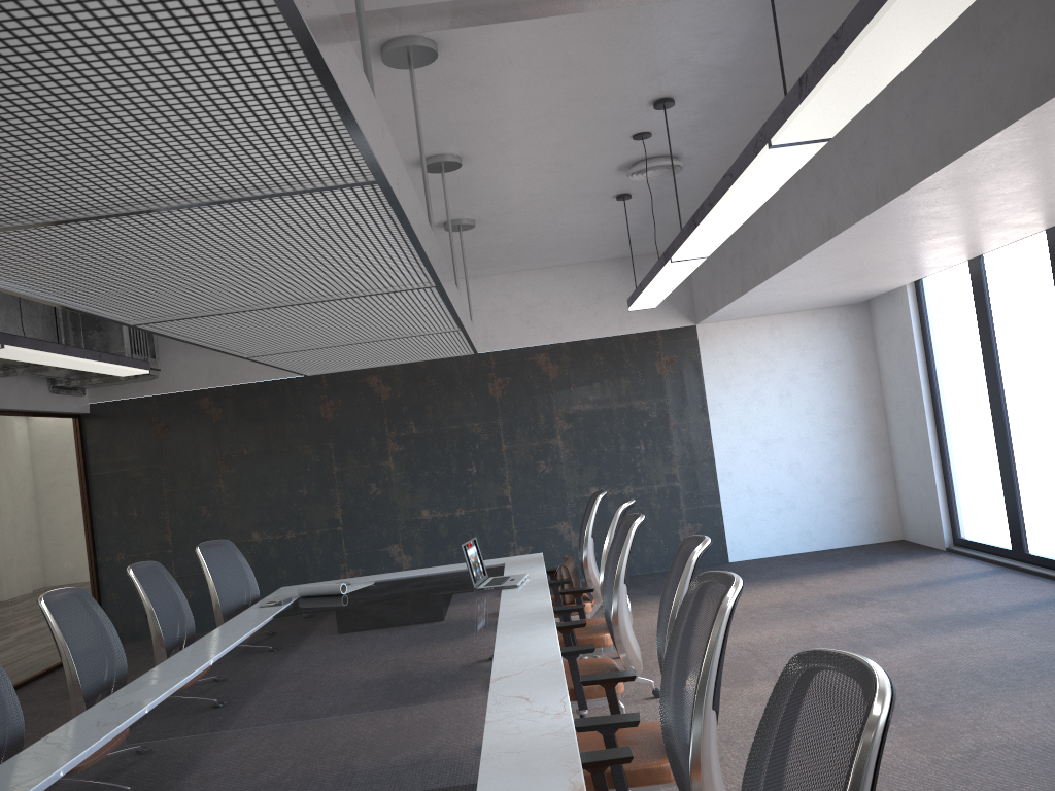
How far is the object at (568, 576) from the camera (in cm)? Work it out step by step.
Opposite edges: (564, 556), (573, 604)
Physical span ~ 33.0 cm
Apparent span = sqrt((573 - 564)**2 + (604 - 556)**2) = 49 px
Focal length ~ 910 px
Distance from the camera = focal length * physical span / apparent span = 910 * 33.0 / 49 = 612.9 cm
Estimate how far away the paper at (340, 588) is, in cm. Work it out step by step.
Opposite edges: (297, 588), (372, 584)
Physical span ~ 50.1 cm
Apparent span = sqrt((372 - 297)**2 + (588 - 584)**2) = 75 px
Distance from the camera = focal length * physical span / apparent span = 910 * 50.1 / 75 = 607.9 cm
